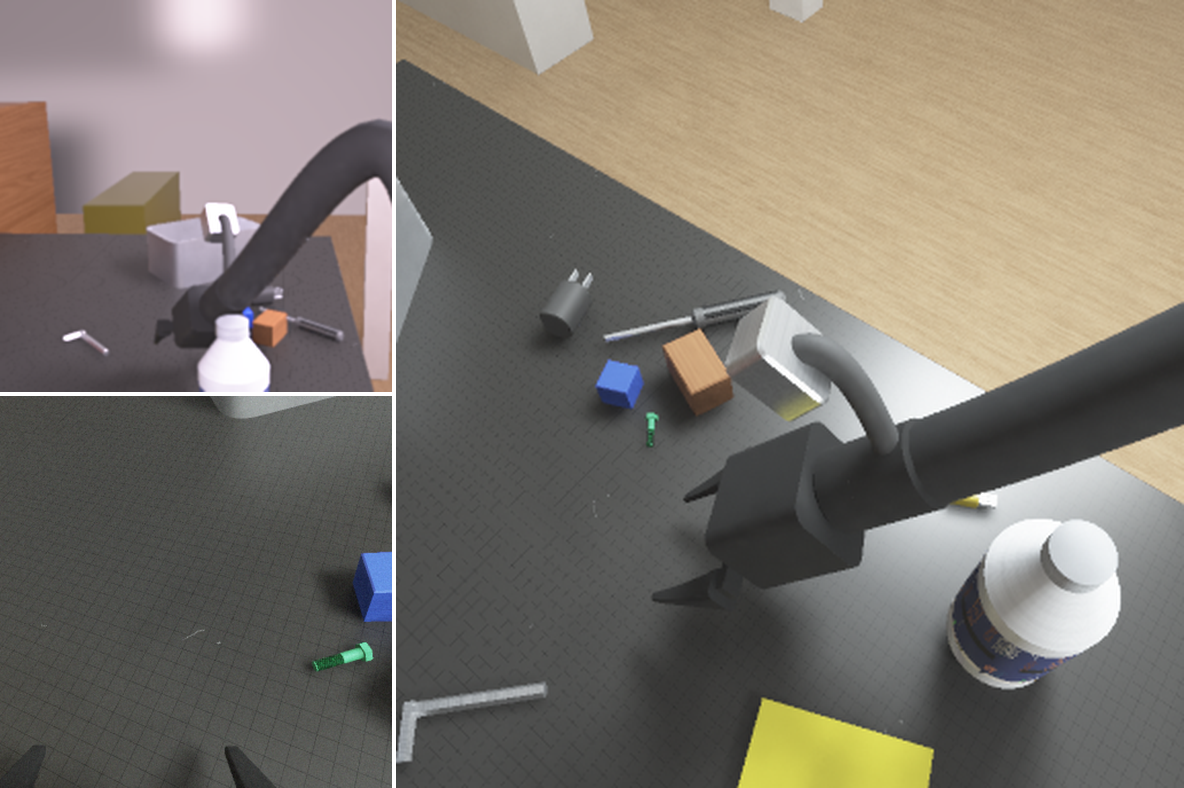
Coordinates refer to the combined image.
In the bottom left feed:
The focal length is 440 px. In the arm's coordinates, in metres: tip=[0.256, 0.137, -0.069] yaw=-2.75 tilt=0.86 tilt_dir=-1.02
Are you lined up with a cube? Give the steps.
Cube: at (391, 586)
Spot straight below the gripper: (147, 773)
Gap right in the image ≈ 0.113 m
Gap up in the image ≈ 0.065 m
Image right, in the arm's axes = (cos(yaw), sin(yaw)) = (cos(-2.75), sin(-2.75)) = (-0.924, -0.382)
Image up, in the arm's axes = (-sin(yaw), cos(yaw)) = (0.382, -0.924)
Move = gap right × image right + gap up × image up = 0.113 × (-0.924, -0.382) + 0.065 × (0.382, -0.924) = (-0.080, -0.103) m
New position = tip + move = (0.256, 0.137) + (-0.080, -0.103) = (0.176, 0.034) m
Length of the move = √((-0.080)² + (-0.103)²) = 0.130 m
Lined up (within 0.02 m)? 0.130 ≥ 0.02, so no
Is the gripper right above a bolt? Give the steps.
Bolt: at (344, 658)
Spot straight below the gripper: (147, 773)
Gap right in the image ≈ 0.090 m
Gap up in the image ≈ 0.042 m
Image right, in the arm's axes = (cos(yaw), sin(yaw)) = (cos(-2.75), sin(-2.75)) = (-0.924, -0.382)
Image up, in the arm's axes = (-sin(yaw), cos(yaw)) = (0.382, -0.924)
Move = gap right × image right + gap up × image up = 0.090 × (-0.924, -0.382) + 0.042 × (0.382, -0.924) = (-0.067, -0.073) m
New position = tip + move = (0.256, 0.137) + (-0.067, -0.073) = (0.189, 0.064) m
Length of the move = √((-0.067)² + (-0.073)²) = 0.099 m
Lined up (within 0.02 m)? 0.099 ≥ 0.02, so no
